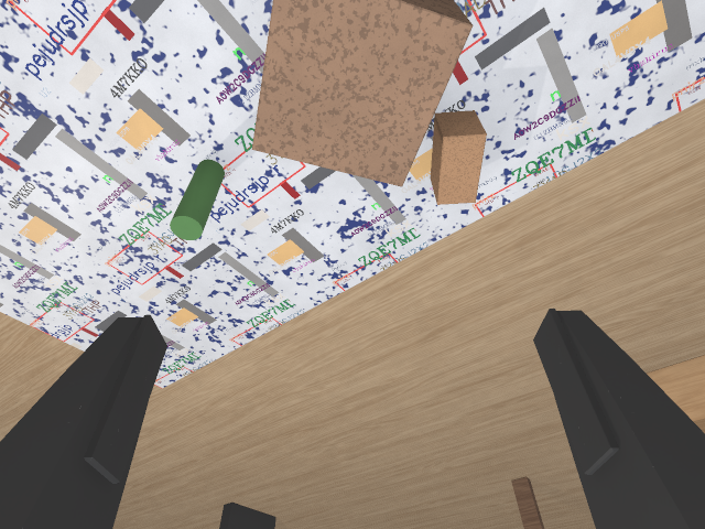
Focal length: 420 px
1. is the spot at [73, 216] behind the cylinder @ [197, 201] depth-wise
Yes.
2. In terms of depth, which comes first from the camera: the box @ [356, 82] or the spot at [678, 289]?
The box @ [356, 82].
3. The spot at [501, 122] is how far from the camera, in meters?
0.354 meters.
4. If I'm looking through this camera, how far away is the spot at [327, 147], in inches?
11.6 inches.
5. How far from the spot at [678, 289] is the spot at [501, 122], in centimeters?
152.2 centimeters.
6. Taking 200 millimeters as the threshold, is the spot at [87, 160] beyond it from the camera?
Yes.
